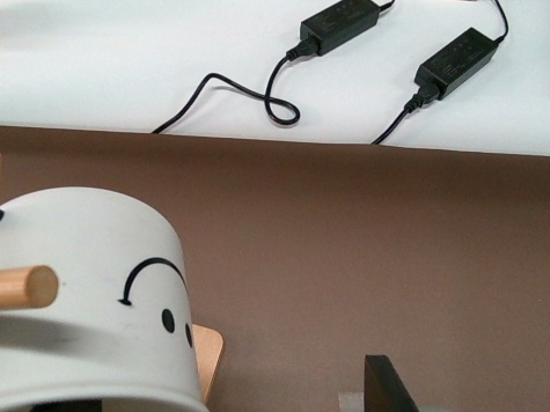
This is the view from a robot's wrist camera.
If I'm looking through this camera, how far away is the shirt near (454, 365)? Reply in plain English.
I don't see any shirt in this image.
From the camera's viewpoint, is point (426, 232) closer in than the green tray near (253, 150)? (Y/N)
This image doesn't seem to have a green tray in it.
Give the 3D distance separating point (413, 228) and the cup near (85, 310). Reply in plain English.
About 394 mm, straight-line.
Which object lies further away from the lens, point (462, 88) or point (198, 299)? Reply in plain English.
Point (462, 88) is further away.
